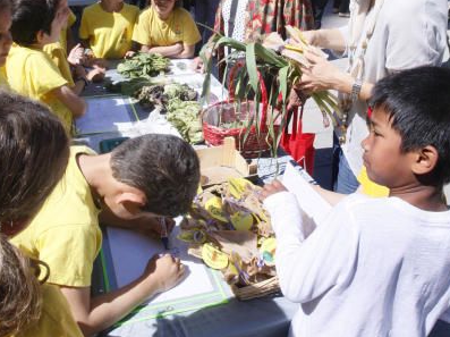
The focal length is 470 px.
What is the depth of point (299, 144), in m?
2.520
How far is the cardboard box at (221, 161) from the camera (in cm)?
225.6
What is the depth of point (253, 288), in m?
1.574
